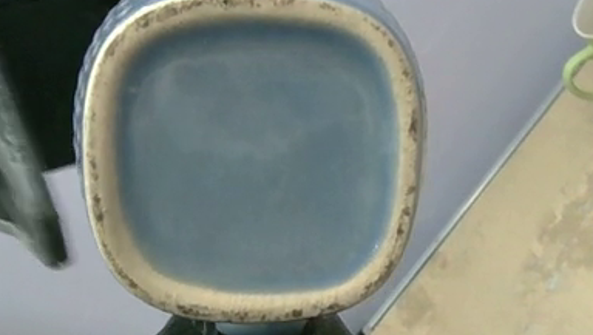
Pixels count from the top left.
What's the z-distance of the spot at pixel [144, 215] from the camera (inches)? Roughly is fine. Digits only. 3
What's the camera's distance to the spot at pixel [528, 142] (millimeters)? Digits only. 700
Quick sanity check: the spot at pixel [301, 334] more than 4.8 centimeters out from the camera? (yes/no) Yes.
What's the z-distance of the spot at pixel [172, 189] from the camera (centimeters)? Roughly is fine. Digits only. 8
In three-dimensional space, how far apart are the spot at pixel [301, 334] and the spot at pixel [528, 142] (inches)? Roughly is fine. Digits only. 25
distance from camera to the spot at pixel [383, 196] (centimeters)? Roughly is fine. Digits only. 9
